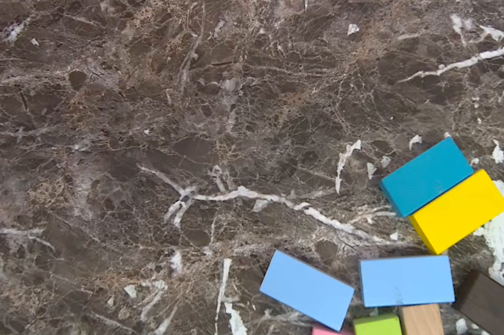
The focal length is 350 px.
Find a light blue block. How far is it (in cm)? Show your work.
Location: (295, 283)
Edges: (267, 270), (347, 310)
Size in pixels = sqrt((347 - 267)^2 + (310 - 270)^2) = 89 px
Actual size ≈ 6.0 cm
Distance = focal length * actual size / size in pixels = 350 * 6.0 / 89 = 23.6 cm
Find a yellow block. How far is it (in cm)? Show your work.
Location: (472, 203)
Edges: (421, 238), (495, 186)
Size in pixels = sqrt((495 - 421)^2 + (238 - 186)^2) = 90 px
Actual size ≈ 6.3 cm
Distance = focal length * actual size / size in pixels = 350 * 6.3 / 90 = 24.5 cm
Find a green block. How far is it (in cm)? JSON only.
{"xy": [379, 331], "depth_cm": 23.4}
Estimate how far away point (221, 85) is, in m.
0.292
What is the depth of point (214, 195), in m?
0.275
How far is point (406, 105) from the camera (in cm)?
27.7
